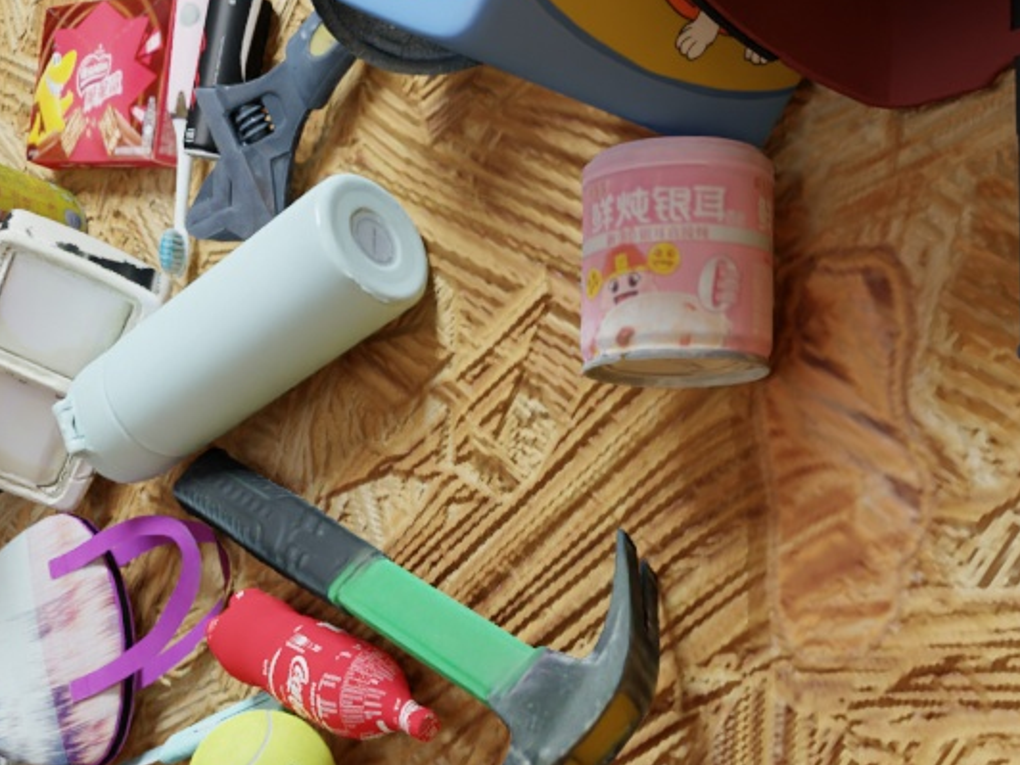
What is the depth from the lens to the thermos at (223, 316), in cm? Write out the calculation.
Edges: (67, 453), (405, 210)
Physical size parallel to the image plane ~ 19.2 cm
Apparent size = sqrt((405 - 67)**2 + (453 - 210)**2) = 416 px
Focal length ~ 1760 px
Distance = focal length * physical size / apparent size = 1760 * 19.2 / 416 = 81.2 cm
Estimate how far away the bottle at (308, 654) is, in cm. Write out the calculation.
Edges: (211, 622), (435, 734)
Physical size parallel to the image plane ~ 10.9 cm
Apparent size = sqrt((435 - 211)**2 + (734 - 622)**2) = 250 px
Distance = focal length * physical size / apparent size = 1760 * 10.9 / 250 = 76.7 cm
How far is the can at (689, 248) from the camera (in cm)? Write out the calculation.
Edges: (679, 137), (681, 388)
Physical size parallel to the image plane ~ 8.8 cm
Apparent size = sqrt((681 - 679)**2 + (388 - 137)**2) = 251 px
Distance = focal length * physical size / apparent size = 1760 * 8.8 / 251 = 61.7 cm
